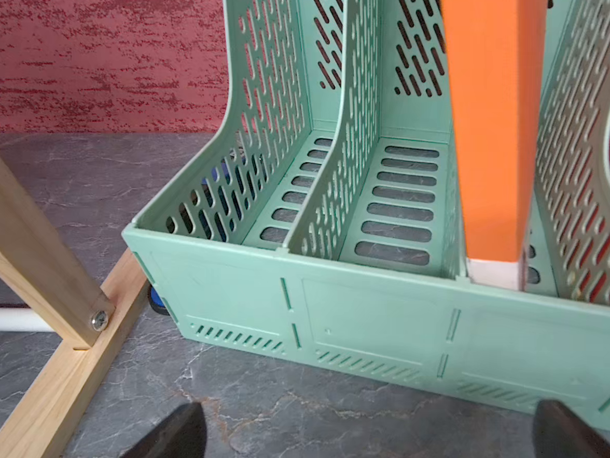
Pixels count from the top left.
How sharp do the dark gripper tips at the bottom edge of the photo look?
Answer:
They look blurry and out of focus.
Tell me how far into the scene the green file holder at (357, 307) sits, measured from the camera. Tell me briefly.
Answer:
Roughly 0.16 m from the viewpoint.
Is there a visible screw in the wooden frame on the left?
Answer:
Yes, a metal screw is visible in the wood.
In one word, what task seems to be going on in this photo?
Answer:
Filing
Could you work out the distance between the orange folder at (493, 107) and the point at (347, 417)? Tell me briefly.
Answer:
Roughly 0.17 m.
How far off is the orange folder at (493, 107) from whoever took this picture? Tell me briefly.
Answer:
Estimated at 0.10 m.
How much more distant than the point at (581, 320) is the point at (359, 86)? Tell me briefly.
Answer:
Close to 0.14 m.
